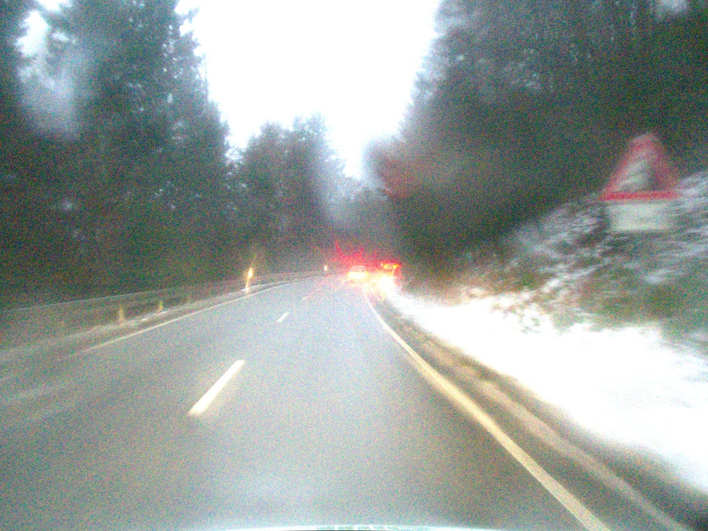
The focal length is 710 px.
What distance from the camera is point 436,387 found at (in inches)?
372

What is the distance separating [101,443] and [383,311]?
20010 millimetres

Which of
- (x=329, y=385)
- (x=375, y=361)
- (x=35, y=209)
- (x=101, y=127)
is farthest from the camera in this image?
(x=101, y=127)

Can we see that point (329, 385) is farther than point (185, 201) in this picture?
No

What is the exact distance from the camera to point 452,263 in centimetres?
3132

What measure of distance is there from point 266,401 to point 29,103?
18.5m

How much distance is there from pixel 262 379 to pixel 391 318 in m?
12.7

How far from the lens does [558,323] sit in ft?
53.2

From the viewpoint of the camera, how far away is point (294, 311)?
25.0 m

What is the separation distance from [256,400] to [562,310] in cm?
1125

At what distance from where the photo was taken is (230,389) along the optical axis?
28.7ft

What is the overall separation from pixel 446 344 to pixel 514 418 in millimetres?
6128

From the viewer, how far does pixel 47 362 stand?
36.6 feet

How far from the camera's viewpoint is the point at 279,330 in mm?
17730

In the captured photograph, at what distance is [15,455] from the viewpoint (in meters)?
5.76

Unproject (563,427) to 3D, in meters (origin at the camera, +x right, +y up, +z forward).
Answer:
(2.02, -1.49, 6.97)

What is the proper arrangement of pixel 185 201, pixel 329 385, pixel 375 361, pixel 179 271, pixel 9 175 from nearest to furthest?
pixel 329 385, pixel 375 361, pixel 9 175, pixel 179 271, pixel 185 201

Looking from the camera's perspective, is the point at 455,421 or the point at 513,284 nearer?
the point at 455,421

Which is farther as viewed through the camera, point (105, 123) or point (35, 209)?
point (105, 123)

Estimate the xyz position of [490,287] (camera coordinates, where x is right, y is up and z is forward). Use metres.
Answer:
(4.58, -0.70, 24.01)

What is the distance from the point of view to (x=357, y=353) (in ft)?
42.2

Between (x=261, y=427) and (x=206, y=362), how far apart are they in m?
4.62

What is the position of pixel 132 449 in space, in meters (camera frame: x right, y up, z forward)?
(-1.86, -1.48, 5.99)
